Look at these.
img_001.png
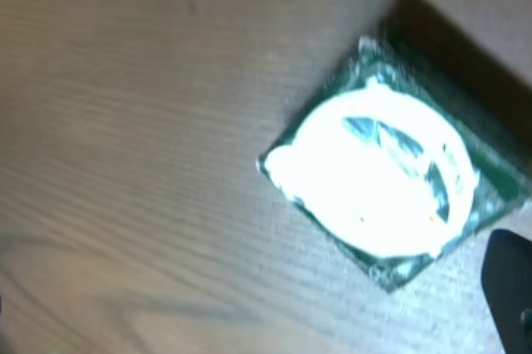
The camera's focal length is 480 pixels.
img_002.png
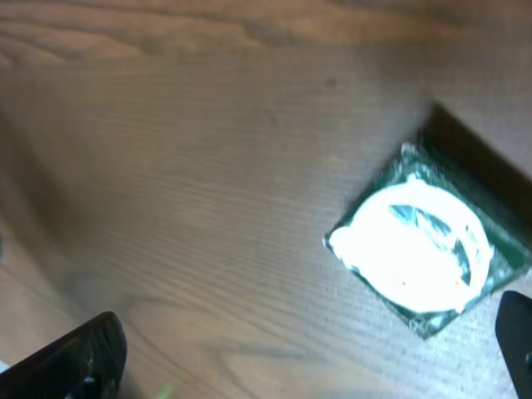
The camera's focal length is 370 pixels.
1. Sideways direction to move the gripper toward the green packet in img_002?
right
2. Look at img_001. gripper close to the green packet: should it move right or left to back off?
left
